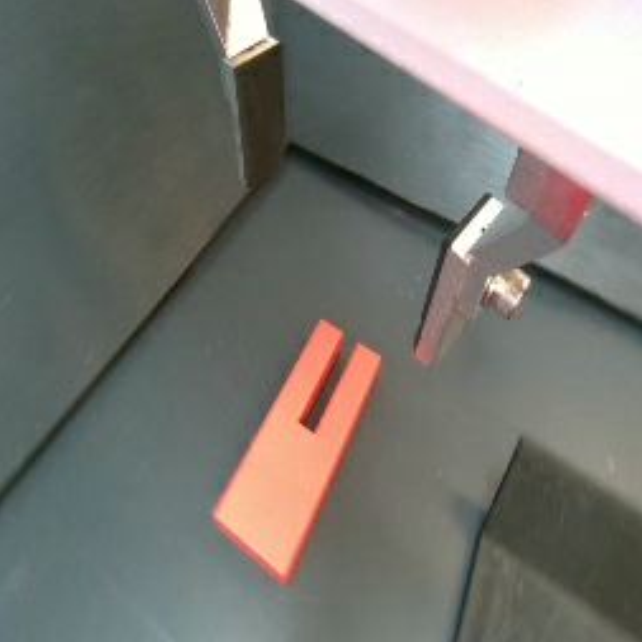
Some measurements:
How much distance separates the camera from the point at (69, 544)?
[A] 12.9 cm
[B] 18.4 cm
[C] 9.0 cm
B
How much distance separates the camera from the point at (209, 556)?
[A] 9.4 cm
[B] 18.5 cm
B
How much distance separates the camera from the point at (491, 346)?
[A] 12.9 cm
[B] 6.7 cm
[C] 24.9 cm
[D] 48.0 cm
C
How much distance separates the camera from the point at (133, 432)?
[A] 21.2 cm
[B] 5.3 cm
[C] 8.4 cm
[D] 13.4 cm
A
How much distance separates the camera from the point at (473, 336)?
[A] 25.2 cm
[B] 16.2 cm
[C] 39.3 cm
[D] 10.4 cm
A
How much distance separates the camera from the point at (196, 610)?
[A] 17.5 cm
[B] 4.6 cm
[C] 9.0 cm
A
